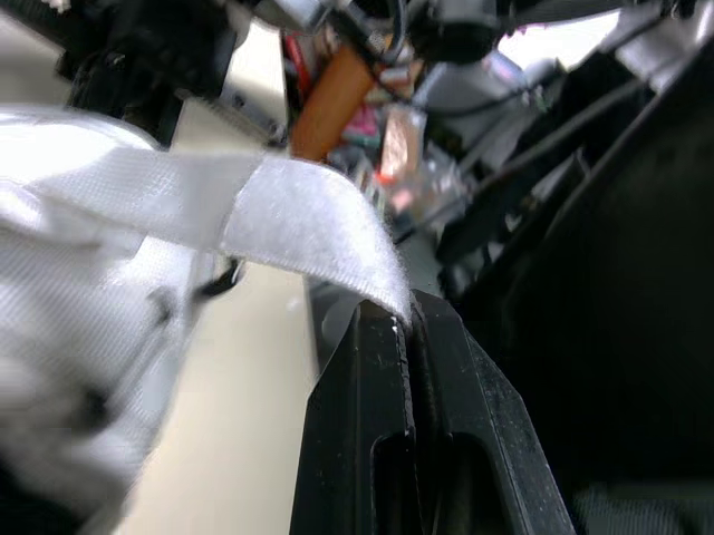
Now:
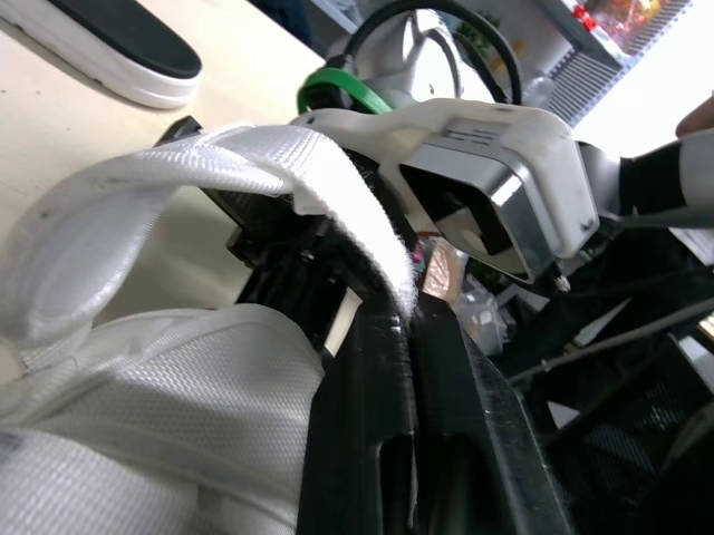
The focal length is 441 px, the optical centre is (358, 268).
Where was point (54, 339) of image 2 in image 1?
out of view
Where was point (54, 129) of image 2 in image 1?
out of view
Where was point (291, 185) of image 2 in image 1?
moved
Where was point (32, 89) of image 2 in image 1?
out of view
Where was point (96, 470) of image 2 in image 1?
out of view
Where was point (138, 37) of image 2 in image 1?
out of view
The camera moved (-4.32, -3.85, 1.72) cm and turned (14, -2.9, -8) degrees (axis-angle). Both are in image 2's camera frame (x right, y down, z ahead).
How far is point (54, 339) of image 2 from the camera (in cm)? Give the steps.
Same point in image 1: out of view, so can't triangulate
Estimated depth ~ 8.9 cm
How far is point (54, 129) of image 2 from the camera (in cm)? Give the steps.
Same point in image 1: out of view, so can't triangulate
Estimated depth ~ 20.4 cm
